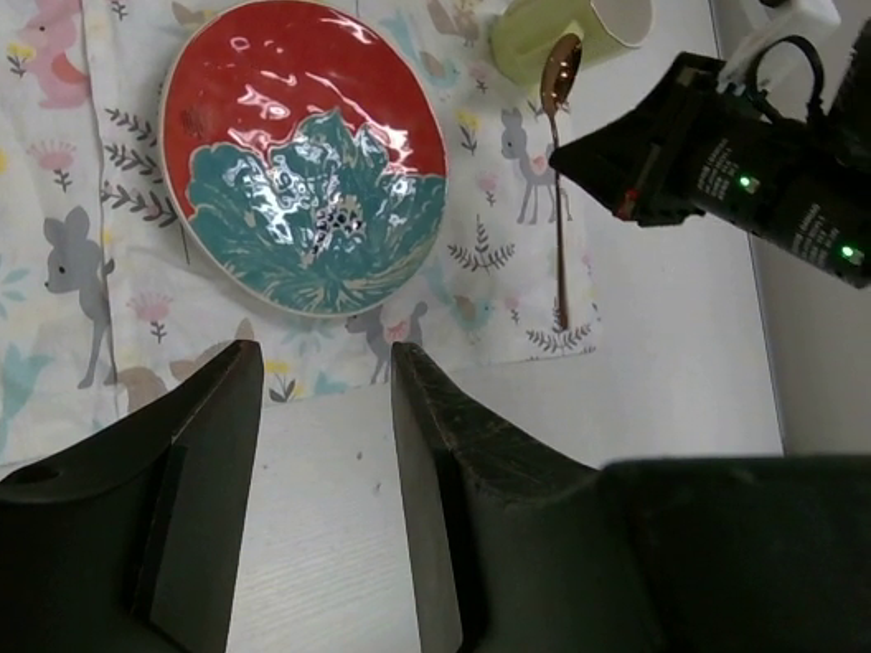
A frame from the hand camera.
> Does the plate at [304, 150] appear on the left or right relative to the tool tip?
left
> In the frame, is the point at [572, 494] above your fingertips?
no
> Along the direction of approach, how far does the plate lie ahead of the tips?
26.4 centimeters
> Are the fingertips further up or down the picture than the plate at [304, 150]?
down
